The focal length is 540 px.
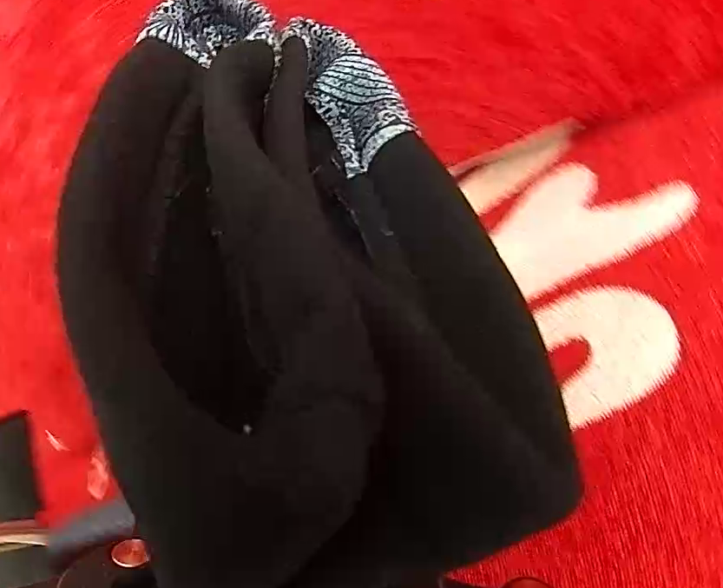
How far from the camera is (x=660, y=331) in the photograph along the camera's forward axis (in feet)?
0.672

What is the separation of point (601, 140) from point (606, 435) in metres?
0.149

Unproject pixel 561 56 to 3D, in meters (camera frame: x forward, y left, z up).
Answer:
(0.219, -0.097, 0.108)

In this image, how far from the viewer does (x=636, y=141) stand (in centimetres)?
24.2

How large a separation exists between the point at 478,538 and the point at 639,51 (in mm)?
237

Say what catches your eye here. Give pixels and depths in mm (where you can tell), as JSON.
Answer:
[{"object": "red cover", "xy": [692, 417], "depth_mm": 182}, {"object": "pants", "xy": [301, 330]}]

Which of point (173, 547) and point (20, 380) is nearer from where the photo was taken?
point (173, 547)

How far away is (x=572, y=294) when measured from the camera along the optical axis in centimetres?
24.0

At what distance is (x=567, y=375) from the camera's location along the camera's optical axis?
226 millimetres

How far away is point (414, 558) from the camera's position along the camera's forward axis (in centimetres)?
7.1

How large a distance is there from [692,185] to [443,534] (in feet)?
0.733

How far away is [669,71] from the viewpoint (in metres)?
0.219

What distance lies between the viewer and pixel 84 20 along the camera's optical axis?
7.75 inches

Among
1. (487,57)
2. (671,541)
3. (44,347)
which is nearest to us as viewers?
(671,541)

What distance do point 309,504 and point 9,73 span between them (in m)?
0.261

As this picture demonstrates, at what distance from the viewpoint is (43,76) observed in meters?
0.212

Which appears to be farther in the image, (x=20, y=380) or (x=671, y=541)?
(x=20, y=380)

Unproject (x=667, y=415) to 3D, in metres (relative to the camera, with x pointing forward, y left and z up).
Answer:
(0.189, -0.128, -0.047)
